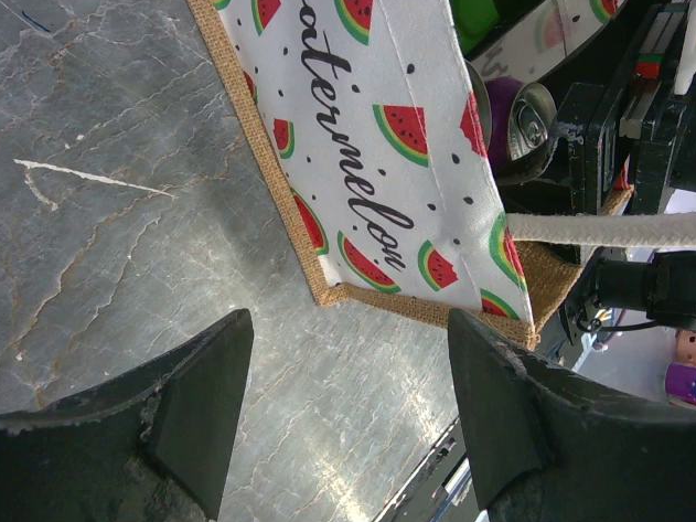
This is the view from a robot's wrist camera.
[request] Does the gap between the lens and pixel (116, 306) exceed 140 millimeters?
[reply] Yes
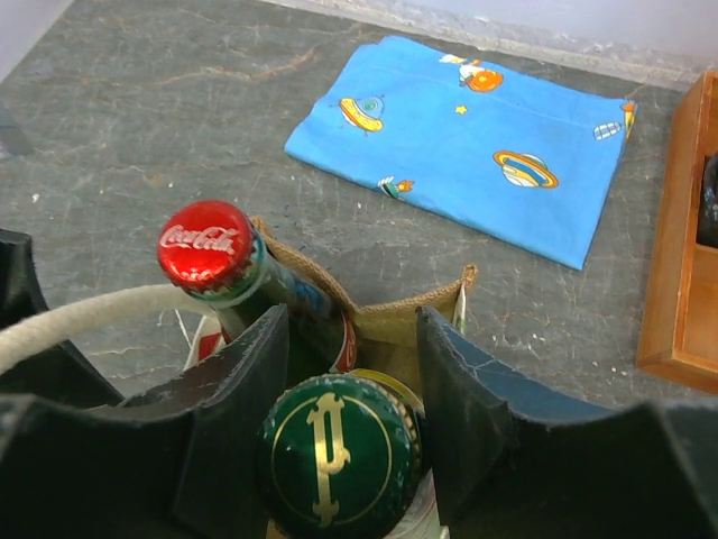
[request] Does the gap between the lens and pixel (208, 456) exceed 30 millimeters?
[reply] Yes
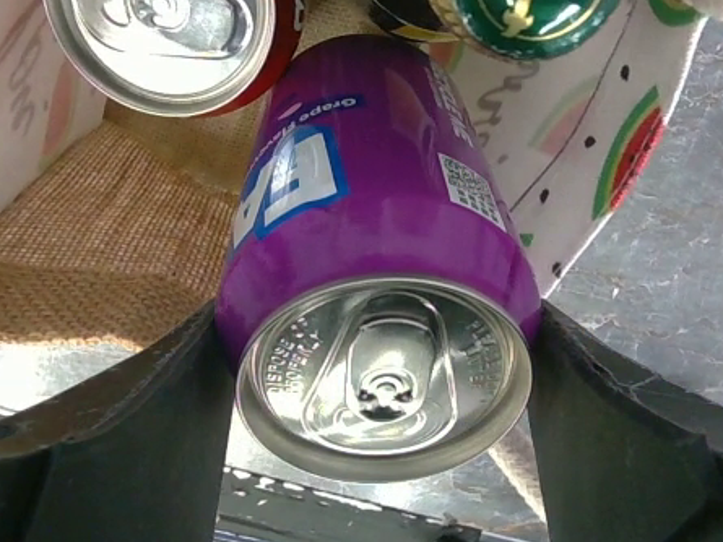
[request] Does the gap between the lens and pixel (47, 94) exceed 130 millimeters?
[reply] Yes
